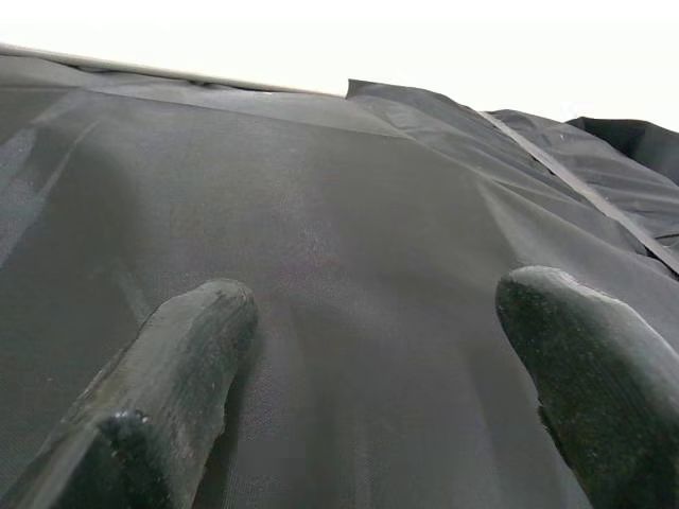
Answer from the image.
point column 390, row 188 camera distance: 206 millimetres
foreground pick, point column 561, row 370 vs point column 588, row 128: Point column 561, row 370
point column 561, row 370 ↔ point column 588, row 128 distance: 537 millimetres
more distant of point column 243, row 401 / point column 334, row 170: Point column 334, row 170
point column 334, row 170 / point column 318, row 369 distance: 115 millimetres
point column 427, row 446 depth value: 108 millimetres
